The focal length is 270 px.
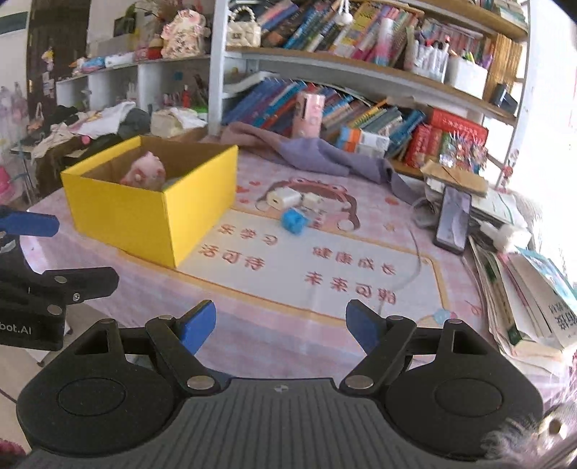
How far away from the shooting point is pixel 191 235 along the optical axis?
37.6 centimetres

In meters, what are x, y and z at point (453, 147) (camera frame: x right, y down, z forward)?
(0.505, -0.271, 0.632)

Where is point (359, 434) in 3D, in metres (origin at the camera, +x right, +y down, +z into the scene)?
(0.016, 0.037, 0.041)

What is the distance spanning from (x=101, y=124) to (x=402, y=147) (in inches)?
40.68

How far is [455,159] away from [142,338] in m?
0.844

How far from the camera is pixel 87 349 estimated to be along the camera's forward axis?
2.42 inches

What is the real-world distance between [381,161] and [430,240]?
0.296m

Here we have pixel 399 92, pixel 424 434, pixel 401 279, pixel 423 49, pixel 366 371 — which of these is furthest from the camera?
pixel 399 92

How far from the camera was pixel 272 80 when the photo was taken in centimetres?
75.9

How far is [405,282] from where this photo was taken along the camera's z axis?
38.1 cm

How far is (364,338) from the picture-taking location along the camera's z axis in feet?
0.331

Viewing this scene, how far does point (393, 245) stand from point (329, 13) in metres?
0.701

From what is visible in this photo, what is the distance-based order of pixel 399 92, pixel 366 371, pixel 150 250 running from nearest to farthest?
pixel 366 371, pixel 150 250, pixel 399 92

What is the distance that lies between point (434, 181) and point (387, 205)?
0.130 m

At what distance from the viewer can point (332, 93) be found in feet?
2.363

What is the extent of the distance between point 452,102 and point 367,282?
838mm

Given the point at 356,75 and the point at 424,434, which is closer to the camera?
the point at 424,434

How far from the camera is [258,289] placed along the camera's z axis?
0.344 m

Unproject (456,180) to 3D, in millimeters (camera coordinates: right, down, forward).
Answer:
(431, -148, 542)

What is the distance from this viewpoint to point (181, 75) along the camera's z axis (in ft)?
3.321

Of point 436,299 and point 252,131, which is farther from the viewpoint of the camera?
point 252,131

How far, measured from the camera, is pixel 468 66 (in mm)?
467
